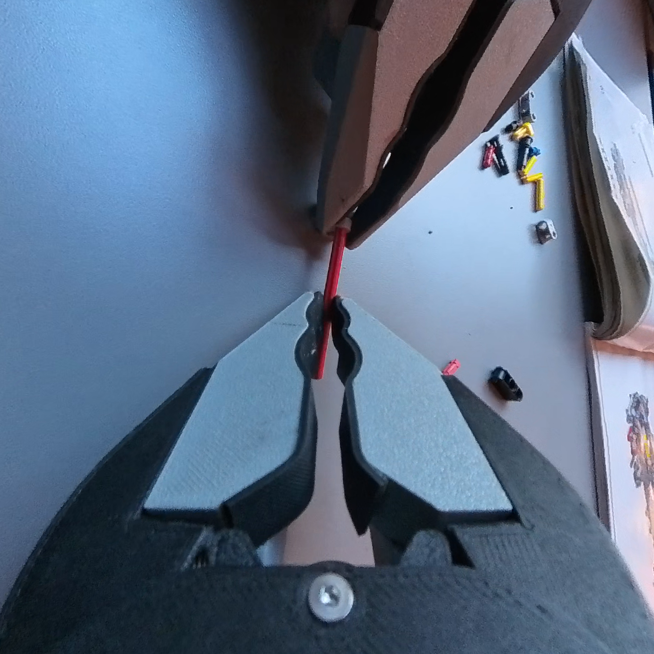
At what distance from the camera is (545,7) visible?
5.01 inches

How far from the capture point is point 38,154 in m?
0.108

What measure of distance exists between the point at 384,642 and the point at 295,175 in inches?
5.92

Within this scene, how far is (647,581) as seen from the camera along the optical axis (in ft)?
0.939

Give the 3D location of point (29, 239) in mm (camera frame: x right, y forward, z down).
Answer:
(-80, 104, -24)

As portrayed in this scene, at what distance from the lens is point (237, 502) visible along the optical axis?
0.212 feet

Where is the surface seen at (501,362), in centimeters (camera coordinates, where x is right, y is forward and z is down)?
(10.2, 22.1, 2.1)

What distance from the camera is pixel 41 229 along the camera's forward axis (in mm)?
106

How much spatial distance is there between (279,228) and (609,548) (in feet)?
0.432

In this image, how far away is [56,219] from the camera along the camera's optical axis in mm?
108

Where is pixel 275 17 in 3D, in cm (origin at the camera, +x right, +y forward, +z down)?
(-2.1, 16.0, -12.7)

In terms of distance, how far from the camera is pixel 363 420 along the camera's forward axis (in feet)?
0.267

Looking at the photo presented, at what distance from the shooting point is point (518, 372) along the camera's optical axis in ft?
0.755

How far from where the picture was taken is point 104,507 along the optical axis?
6.4 centimetres
